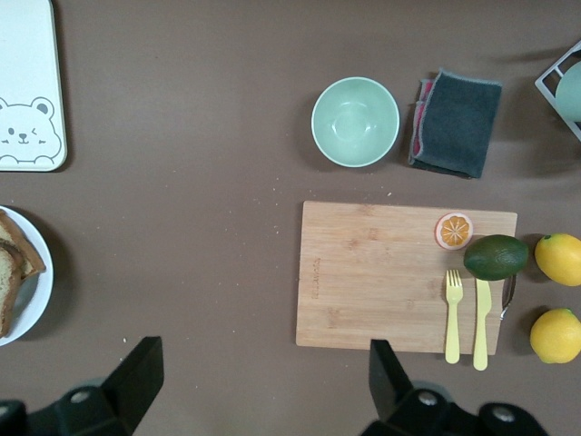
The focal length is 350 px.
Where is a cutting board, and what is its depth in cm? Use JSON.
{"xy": [374, 265], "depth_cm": 54.9}
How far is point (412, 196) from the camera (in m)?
0.543
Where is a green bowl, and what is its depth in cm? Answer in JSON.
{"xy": [356, 115], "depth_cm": 50.8}
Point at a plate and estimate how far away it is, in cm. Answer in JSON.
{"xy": [34, 291], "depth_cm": 55.9}
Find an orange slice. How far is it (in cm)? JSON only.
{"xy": [455, 227], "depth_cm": 53.1}
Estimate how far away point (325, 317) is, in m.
0.566
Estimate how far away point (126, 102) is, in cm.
53.0
